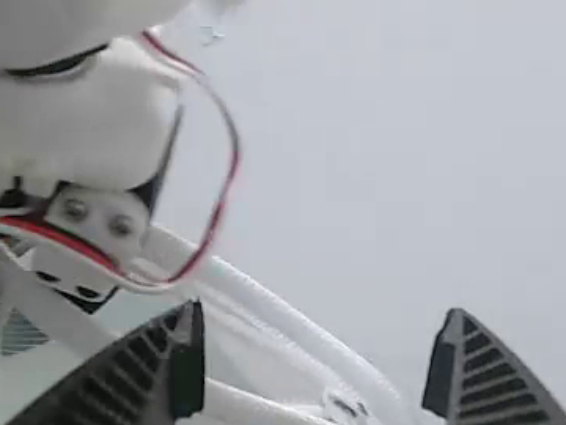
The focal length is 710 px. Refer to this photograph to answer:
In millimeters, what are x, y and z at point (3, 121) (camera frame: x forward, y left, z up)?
(129, 51, 17)

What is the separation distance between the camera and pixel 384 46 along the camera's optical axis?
467mm

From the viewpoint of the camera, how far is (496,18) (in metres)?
0.429

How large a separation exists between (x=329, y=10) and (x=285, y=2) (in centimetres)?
3.6

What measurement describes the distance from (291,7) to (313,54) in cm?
4.0

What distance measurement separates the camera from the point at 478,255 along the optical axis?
0.433 meters

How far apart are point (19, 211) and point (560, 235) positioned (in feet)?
1.113

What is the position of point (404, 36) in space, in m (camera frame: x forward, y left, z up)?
(0.460, -0.079, 0.114)

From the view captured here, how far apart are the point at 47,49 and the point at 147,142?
0.119 ft

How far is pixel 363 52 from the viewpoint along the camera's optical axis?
47.5cm

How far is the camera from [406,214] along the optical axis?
45.7 cm

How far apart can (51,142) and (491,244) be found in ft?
1.125

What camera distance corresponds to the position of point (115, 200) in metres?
0.146

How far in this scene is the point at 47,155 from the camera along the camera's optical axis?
0.133 metres

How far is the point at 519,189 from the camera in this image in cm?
42.1

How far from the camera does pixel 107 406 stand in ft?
0.320

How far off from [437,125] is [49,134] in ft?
1.140

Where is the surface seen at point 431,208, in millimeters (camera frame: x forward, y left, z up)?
(449, -94, 3)
